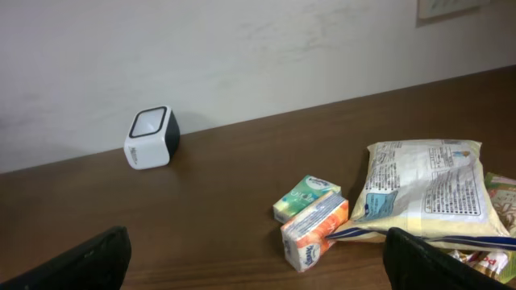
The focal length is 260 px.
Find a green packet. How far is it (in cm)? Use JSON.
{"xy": [312, 188], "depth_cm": 32.9}
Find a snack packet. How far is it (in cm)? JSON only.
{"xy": [423, 196], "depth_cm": 22.5}
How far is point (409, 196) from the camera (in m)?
0.242
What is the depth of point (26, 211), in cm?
50.2
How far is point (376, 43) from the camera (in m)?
0.546
